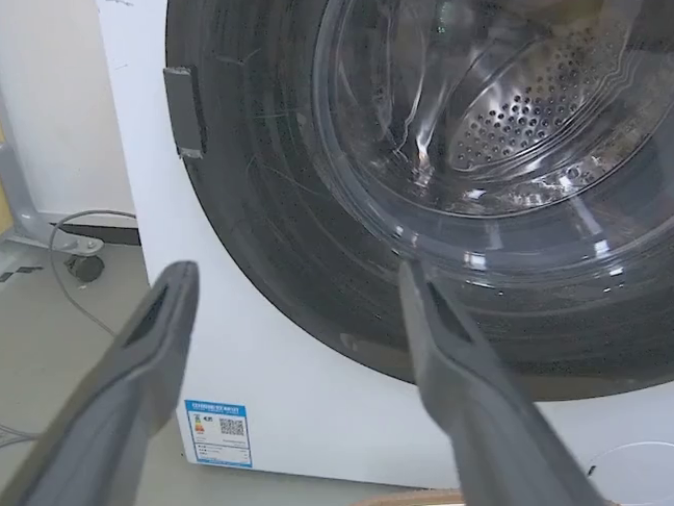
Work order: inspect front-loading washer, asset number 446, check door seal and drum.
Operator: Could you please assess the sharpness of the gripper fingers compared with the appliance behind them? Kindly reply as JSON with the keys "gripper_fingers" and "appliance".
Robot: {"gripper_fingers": "blurry", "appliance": "sharper"}
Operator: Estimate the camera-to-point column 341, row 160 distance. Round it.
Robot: 0.41 m.
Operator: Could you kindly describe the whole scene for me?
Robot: A white front-loading washing machine with a large, dark-rimmed round door stands on a grey floor, and its metal drum shows through the glass. A blue and white label with a QR code is stuck near the bottom of its front panel. Two grey gripper fingers reach in from the bottom of the view, and a thin cable lies on the floor at the left.
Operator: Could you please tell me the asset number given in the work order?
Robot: The asset number in the work order is 446.
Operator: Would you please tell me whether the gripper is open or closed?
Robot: It is open.
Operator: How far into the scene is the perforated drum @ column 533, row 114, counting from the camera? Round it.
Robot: 0.40 m.
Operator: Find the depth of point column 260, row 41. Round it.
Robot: 0.33 m.
